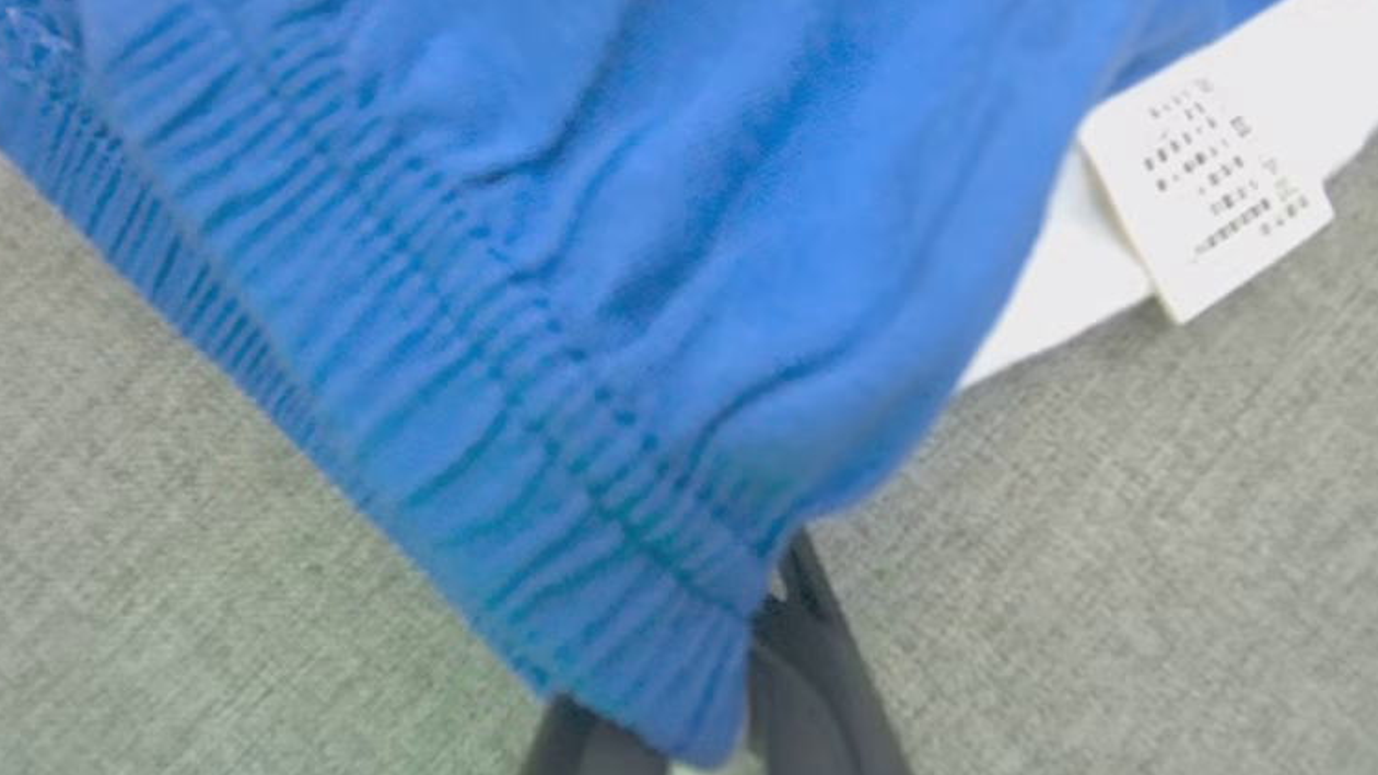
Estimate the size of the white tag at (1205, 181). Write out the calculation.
Physical span ≈ 2.7 cm
Opposite edges: (1140, 84), (1264, 270)
Span in the image = √((1264 - 1140)² + (270 - 84)²) = 224 px
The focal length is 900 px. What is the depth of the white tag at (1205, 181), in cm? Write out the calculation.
Distance from the camera = focal length × physical span / span in the image = 900 × 2.7 / 224 = 10.8 cm
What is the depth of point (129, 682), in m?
0.103
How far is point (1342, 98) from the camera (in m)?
0.109
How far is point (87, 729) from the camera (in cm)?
10.3
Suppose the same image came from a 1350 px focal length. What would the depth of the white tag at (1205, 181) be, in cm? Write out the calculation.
Distance from the camera = focal length × physical span / span in the image = 1350 × 2.7 / 224 = 16.3 cm
